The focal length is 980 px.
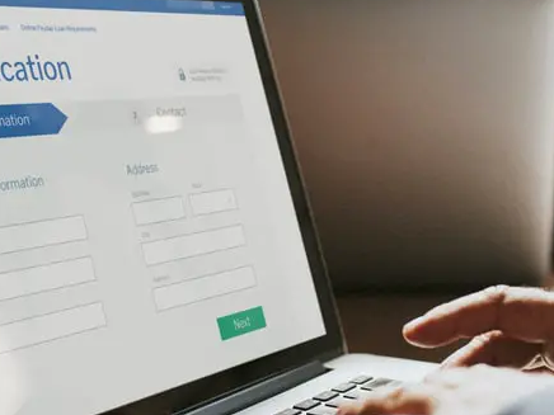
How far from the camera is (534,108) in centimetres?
103

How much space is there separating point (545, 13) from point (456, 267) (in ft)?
0.89

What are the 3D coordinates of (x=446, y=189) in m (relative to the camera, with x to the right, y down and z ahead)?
(0.17, -0.02, 1.03)

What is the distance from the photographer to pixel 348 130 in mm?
1003

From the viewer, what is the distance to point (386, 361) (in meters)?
0.77

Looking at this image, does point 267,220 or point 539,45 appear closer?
point 267,220

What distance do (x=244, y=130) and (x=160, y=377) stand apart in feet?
0.78

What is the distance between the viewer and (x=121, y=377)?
1.94 feet

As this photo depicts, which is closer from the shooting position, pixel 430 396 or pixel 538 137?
pixel 430 396

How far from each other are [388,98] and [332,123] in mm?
61

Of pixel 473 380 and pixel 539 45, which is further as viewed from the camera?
pixel 539 45

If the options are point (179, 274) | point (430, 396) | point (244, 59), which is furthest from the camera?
point (244, 59)

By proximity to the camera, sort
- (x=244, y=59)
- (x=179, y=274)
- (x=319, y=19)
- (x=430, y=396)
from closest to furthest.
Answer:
1. (x=430, y=396)
2. (x=179, y=274)
3. (x=244, y=59)
4. (x=319, y=19)

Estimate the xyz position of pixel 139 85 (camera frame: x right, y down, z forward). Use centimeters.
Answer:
(-10, -9, 69)

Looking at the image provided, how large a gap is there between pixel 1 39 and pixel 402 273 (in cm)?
57

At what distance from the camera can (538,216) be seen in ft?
3.46

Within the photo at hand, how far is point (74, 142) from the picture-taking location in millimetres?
622

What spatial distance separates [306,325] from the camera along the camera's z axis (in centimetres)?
76

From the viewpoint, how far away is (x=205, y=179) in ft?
2.36

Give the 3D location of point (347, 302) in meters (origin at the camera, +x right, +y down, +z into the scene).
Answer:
(0.07, 0.10, 1.03)

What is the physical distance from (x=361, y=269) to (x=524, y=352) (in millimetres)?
328

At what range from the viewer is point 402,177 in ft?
3.34

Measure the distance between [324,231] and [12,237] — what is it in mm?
522
